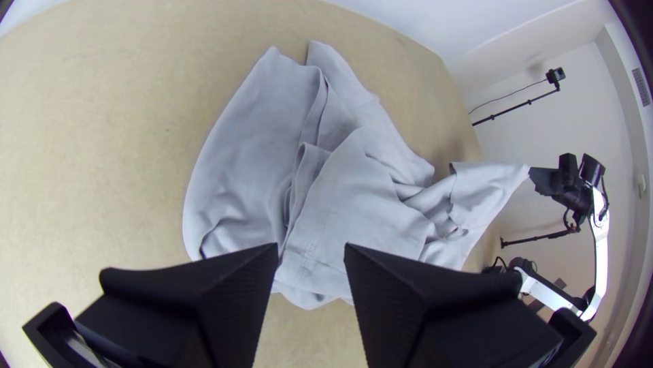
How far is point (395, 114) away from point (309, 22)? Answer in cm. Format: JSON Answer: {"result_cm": 20.1}
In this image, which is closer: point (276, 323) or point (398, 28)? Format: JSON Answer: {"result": "point (276, 323)"}
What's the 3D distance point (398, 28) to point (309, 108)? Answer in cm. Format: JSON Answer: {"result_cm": 49.9}
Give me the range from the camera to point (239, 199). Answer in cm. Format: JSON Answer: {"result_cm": 19.2}
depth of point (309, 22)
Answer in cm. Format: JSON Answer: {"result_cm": 29.8}
